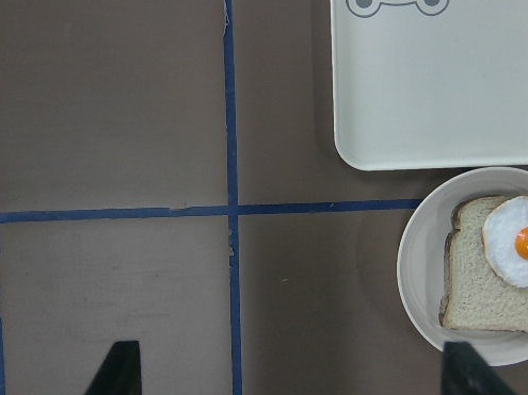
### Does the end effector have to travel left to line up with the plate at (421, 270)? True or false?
False

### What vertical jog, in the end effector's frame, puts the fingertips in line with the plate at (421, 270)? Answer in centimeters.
7.8 cm down

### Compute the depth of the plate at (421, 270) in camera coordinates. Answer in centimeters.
50.7 cm

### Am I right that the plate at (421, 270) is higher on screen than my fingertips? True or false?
True

